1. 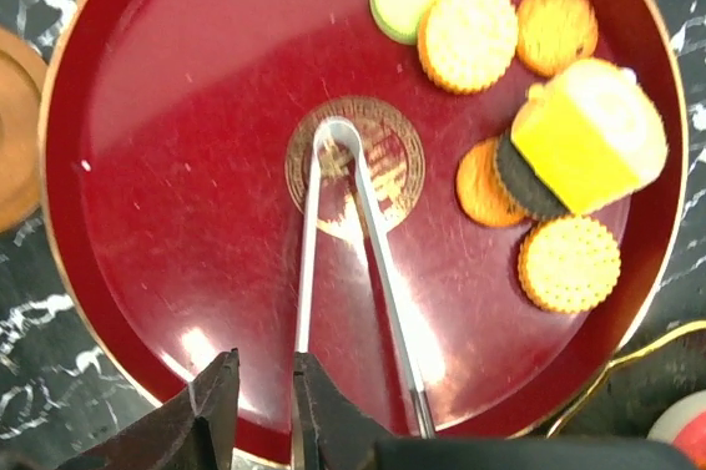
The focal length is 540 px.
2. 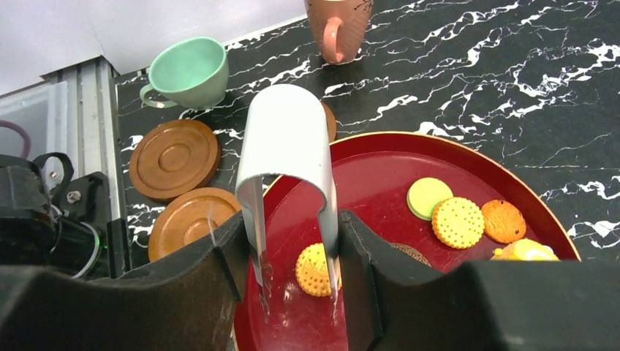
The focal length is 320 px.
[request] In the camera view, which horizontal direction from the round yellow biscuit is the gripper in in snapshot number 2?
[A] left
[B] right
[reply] A
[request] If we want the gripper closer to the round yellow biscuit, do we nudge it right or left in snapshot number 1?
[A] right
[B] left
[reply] A
